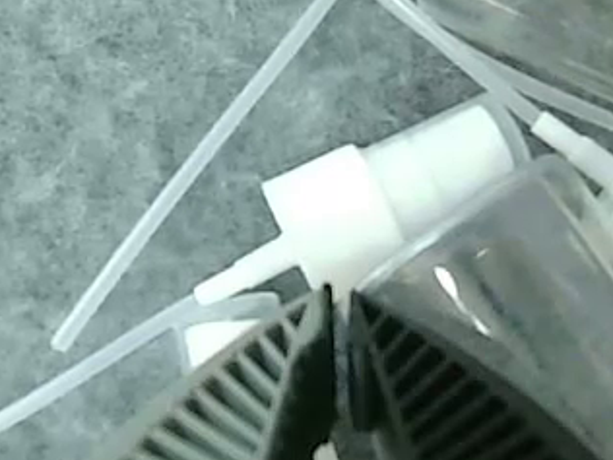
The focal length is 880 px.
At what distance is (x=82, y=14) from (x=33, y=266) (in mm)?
42

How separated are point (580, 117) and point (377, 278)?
0.044 metres

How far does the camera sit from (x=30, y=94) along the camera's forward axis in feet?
0.494

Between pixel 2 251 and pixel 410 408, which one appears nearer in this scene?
pixel 410 408

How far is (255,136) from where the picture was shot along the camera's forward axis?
145 mm

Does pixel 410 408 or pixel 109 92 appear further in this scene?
pixel 109 92

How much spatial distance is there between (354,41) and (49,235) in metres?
0.058

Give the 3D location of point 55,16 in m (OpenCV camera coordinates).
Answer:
(-0.041, -0.035, 0.152)

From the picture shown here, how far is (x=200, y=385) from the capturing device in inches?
4.37

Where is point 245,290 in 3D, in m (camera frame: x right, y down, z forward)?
(-0.010, 0.010, 0.144)

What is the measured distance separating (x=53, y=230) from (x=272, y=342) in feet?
0.156

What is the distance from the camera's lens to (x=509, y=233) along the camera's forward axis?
128 millimetres

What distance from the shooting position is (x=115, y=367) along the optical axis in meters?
0.143

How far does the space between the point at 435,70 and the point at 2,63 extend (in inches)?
2.80

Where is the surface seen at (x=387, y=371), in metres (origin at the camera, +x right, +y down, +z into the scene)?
(0.010, 0.018, 0.114)

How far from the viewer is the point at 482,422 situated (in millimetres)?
102

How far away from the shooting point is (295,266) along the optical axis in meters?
0.143

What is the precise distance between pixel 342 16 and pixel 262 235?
0.128 feet

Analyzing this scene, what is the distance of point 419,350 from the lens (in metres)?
0.118

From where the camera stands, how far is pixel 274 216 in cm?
14.5
